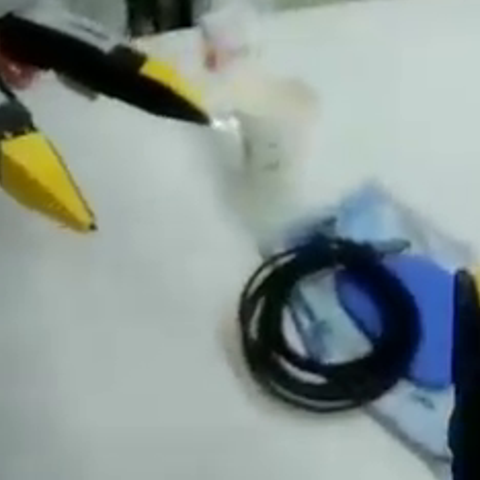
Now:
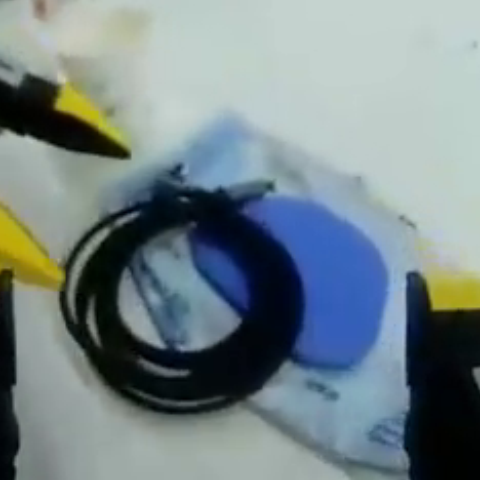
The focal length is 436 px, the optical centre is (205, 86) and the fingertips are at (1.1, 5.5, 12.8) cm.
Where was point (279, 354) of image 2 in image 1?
[397, 372]
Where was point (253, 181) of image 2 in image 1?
[393, 239]
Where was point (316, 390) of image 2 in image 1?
[420, 402]
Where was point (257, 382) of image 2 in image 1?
[377, 393]
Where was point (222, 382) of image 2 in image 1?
[350, 390]
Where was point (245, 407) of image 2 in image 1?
[365, 411]
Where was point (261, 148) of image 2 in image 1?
[394, 211]
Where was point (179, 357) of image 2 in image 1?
[319, 368]
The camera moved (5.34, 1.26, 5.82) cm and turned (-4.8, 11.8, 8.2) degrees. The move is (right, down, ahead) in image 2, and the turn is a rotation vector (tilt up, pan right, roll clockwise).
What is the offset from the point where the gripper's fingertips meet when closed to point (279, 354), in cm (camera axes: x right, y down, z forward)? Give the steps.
In image 1: (397, 372)
Lens distortion: too large to triangulate
Depth by eye ~ 15.6 cm
Right of the camera ~ 3.1 cm
Down from the camera ~ 11.2 cm
Offset = (right, down, depth) - fingertips = (3.1, 11.2, 15.6) - (1.1, 5.5, 12.8) = (2.0, 5.7, 2.8) cm
If I closed now, would that point be between the fingertips? no
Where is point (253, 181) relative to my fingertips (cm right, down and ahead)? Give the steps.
In image 1: (393, 239)
Lens distortion: too large to triangulate
Depth by eye ~ 22.5 cm
Right of the camera = (x - centre x) * depth / focal length = (253 - 205) * 22.5 / 436 = 2.5 cm
Down from the camera = (y - centre y) * depth / focal length = (181 - 86) * 22.5 / 436 = 4.9 cm
Offset = (right, down, depth) - fingertips = (2.5, 4.9, 22.5) - (1.1, 5.5, 12.8) = (1.4, -0.6, 9.7) cm
If I closed now, would that point be between the fingertips? no
